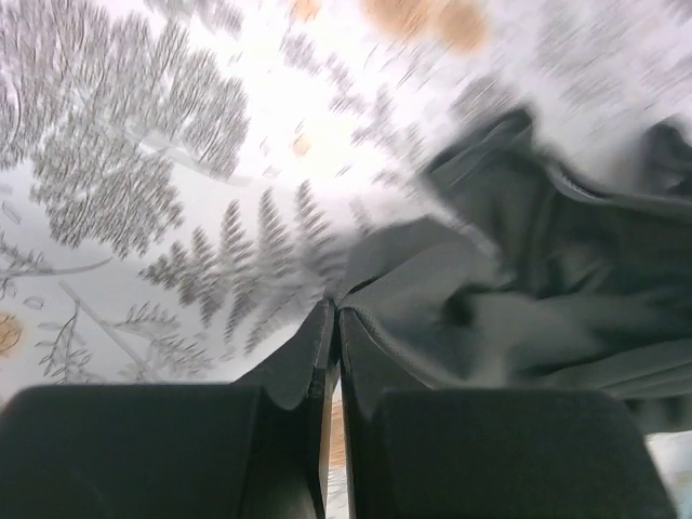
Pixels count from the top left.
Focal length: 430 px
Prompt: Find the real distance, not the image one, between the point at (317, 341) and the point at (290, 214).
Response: About 12.0 centimeters.

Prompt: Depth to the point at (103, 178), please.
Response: About 18.5 centimeters.

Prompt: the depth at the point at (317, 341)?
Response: About 10.5 centimeters.

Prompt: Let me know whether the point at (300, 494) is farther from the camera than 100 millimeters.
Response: Nope.

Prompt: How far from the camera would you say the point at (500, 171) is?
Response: About 24.5 centimeters.

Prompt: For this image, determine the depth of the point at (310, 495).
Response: About 7.0 centimeters.

